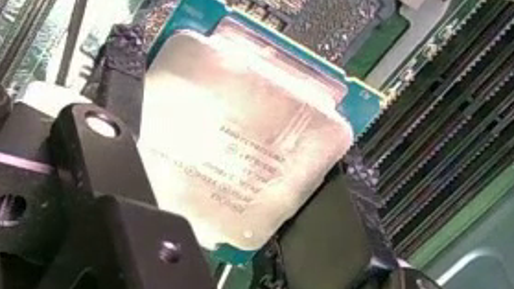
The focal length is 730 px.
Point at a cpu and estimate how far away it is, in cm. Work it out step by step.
Position in the image: (233, 170)
Edges: (145, 76), (317, 186)
Apparent size = sqrt((317 - 145)^2 + (186 - 76)^2) = 204 px
Actual size ≈ 4.2 cm
Depth = focal length * actual size / apparent size = 730 * 4.2 / 204 = 15.0 cm
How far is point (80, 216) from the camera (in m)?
0.094
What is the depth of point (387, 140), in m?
0.196
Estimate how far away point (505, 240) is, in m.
0.203
